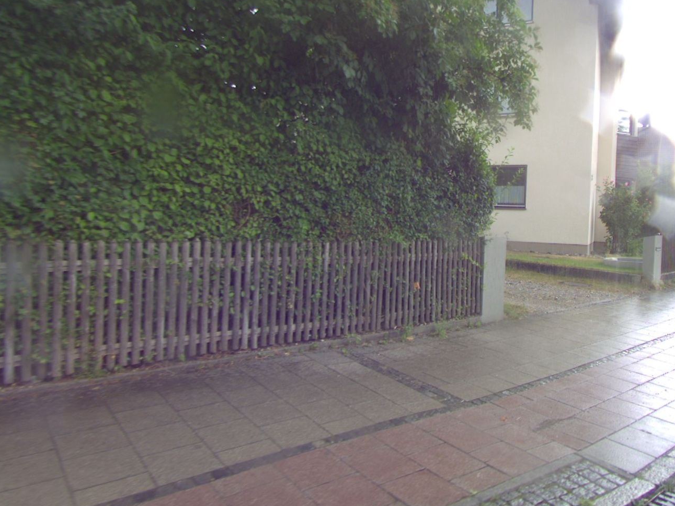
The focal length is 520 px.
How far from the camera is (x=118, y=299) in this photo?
169 inches

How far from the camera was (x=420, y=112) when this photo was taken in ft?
18.7

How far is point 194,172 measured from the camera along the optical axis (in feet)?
15.5

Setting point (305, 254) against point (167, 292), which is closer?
point (167, 292)

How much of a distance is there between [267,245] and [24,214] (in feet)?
6.20

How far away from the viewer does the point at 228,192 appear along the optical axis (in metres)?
5.01

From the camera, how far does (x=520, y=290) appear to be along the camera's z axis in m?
9.80

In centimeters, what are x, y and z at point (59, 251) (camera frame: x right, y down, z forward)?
(-202, -2, 405)

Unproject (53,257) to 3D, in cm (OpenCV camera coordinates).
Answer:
(-209, 3, 409)

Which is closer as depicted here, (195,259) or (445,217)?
(195,259)

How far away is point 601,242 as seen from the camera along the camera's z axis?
61.2 ft

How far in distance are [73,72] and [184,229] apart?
1.41m

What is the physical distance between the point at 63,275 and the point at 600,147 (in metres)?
18.9

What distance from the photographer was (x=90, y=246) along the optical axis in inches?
164

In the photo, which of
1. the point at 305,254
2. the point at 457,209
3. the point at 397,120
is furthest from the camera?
the point at 457,209

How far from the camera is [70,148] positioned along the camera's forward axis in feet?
14.1

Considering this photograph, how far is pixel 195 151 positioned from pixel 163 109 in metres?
0.42

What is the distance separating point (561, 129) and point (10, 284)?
1547 centimetres

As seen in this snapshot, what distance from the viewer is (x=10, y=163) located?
387 cm

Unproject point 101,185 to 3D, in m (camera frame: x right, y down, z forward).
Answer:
(-1.83, -0.51, 4.26)

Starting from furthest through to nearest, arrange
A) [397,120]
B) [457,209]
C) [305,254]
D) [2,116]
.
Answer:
1. [457,209]
2. [397,120]
3. [305,254]
4. [2,116]

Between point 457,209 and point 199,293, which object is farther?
point 457,209

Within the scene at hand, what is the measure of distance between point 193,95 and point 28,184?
4.76 feet
